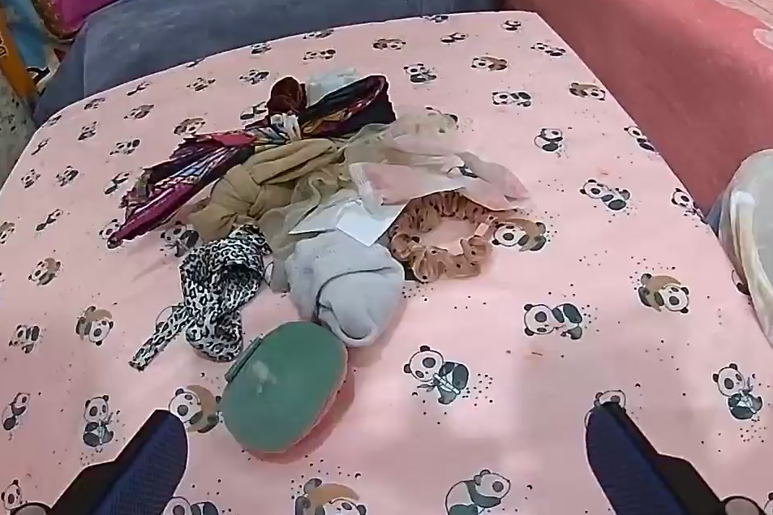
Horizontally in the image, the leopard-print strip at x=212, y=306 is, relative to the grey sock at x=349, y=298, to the left.
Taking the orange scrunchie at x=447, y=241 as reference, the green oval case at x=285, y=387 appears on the left side in the photo.
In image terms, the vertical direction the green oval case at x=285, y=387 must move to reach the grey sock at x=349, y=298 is up.
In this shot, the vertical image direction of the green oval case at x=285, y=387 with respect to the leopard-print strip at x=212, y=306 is down.
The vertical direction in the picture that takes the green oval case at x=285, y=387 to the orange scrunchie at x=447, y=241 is up.
